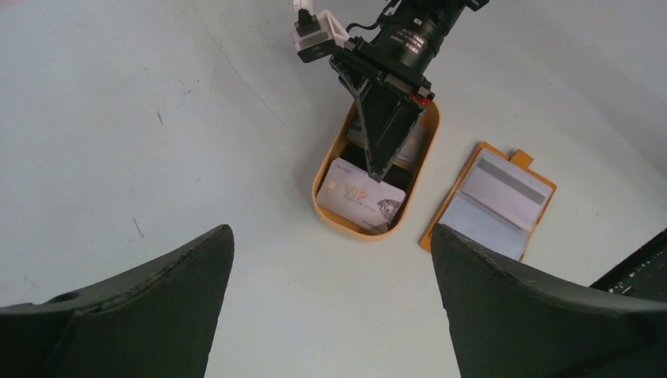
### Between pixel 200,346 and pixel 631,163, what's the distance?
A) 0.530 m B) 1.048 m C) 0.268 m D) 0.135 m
A)

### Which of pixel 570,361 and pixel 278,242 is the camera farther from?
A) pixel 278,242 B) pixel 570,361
A)

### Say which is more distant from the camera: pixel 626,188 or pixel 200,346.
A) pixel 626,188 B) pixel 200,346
A)

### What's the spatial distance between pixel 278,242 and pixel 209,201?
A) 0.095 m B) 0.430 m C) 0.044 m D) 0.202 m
A)

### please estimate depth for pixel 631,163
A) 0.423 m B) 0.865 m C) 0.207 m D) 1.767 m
A)

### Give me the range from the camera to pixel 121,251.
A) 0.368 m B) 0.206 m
A)

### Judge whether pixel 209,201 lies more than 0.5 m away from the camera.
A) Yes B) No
B)

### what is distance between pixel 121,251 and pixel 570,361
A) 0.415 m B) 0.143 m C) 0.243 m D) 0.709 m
A)

